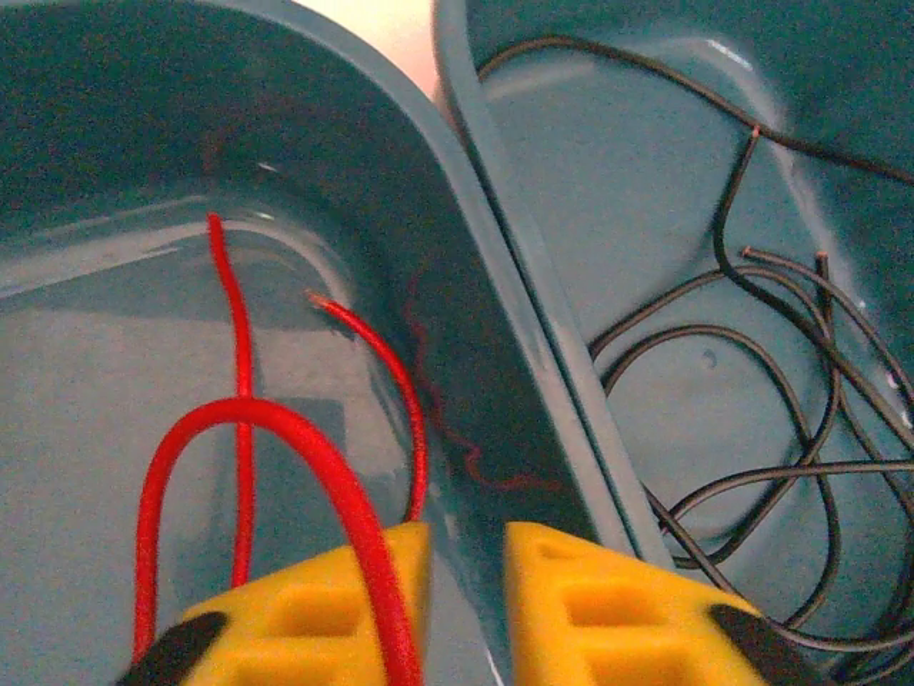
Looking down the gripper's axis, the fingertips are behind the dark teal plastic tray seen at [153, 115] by 48 mm.
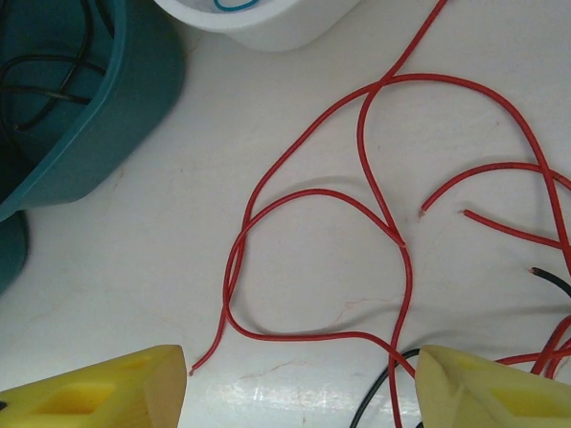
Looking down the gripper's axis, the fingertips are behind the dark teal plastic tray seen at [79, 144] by 105 mm.
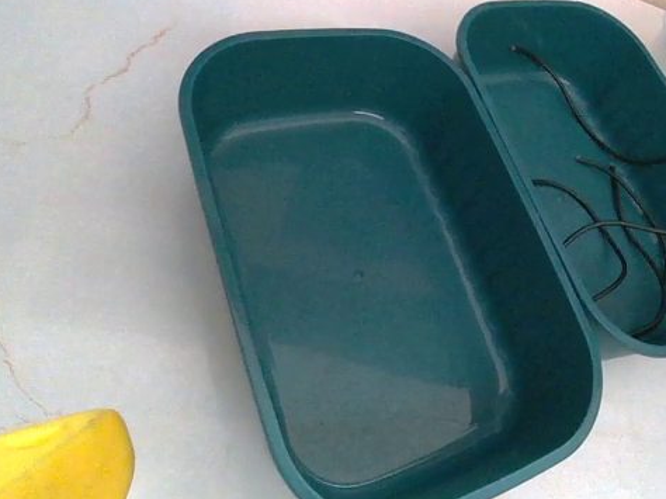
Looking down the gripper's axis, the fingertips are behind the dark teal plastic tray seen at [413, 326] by 188 mm.
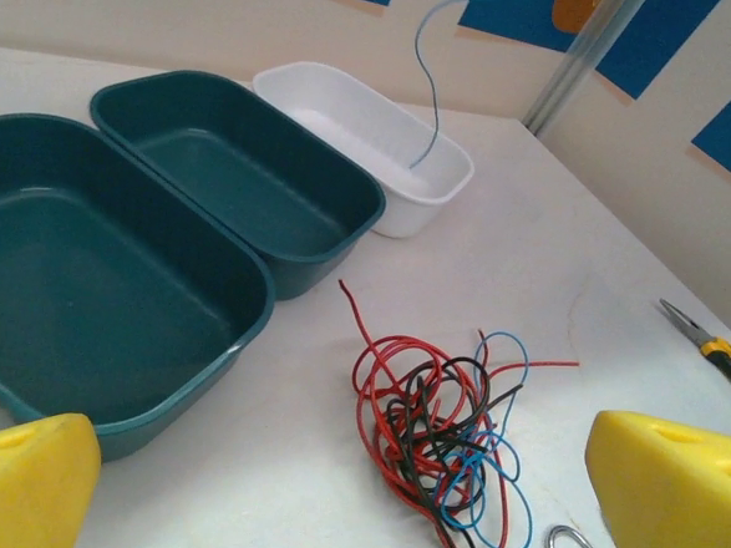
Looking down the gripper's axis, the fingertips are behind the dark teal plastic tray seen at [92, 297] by 220 mm.
